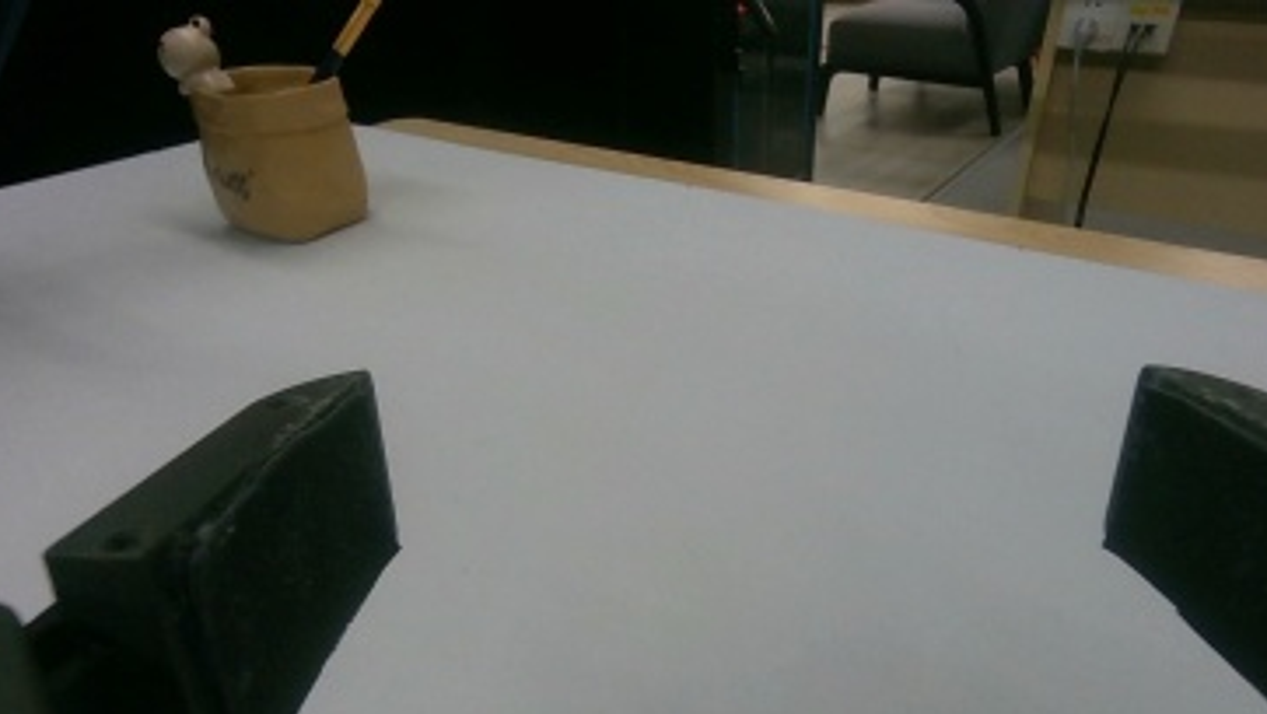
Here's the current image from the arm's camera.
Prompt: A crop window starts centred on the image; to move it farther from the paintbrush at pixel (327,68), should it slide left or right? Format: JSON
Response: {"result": "right"}

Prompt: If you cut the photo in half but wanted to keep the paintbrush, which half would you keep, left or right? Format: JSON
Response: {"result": "left"}

